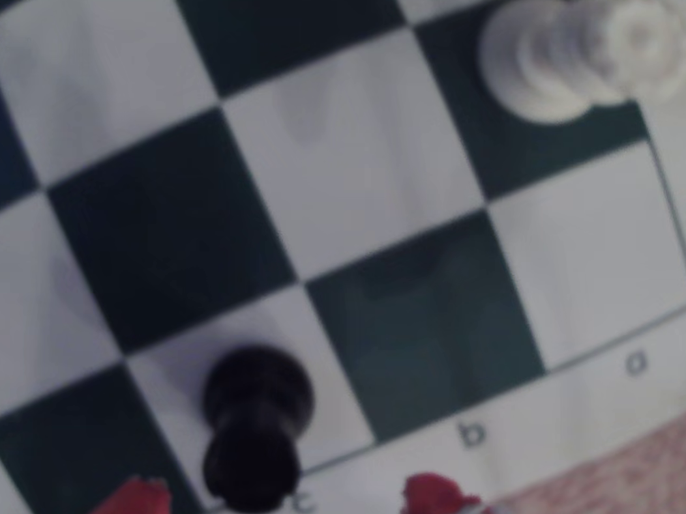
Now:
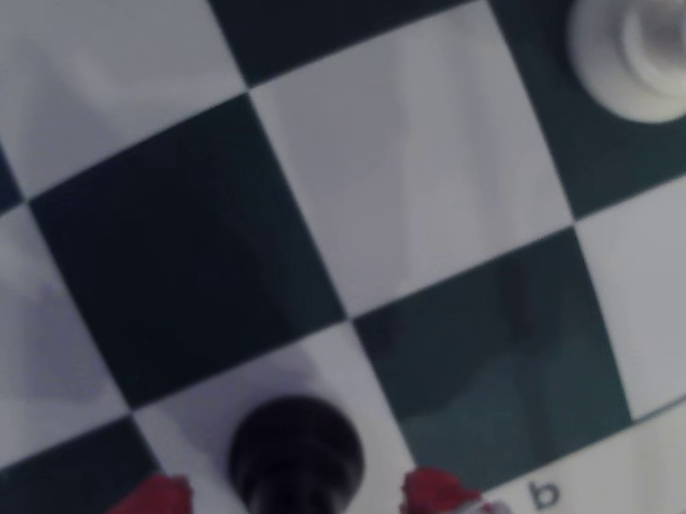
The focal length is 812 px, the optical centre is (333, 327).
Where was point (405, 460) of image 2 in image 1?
[351, 401]
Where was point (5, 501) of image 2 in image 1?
[17, 437]
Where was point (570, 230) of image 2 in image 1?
[483, 211]
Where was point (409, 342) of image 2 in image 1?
[352, 303]
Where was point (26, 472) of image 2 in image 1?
[37, 413]
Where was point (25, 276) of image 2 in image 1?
[41, 248]
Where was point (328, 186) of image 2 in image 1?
[283, 176]
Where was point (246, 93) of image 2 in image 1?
[218, 105]
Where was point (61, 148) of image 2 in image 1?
[72, 145]
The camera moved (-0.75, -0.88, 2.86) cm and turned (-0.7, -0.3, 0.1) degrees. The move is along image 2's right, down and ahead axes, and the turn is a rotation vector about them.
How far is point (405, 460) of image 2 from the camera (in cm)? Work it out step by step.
Match in image 1: (351, 401)
Lens distortion: small
Corrected for the turn = (351, 401) rotated by (0.7, 0.3, -0.1) degrees = (355, 391)
Shift in y = 391 − 460 = -69 px
Pixels from centre = 391 − 327 = 64 px
Depth = (focal length × move down − pixels from centre × move ahead) / shift = (812 × (-0.88) − 64 × 2.86) / (-69) = (-714.56 − 183.04) / (-69) = -897.6 / (-69) = 13.0 cm
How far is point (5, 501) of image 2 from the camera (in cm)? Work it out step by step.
Match in image 1: (17, 437)
Lens distortion: too large to triangulate
Depth by eye ≈ 12.6 cm
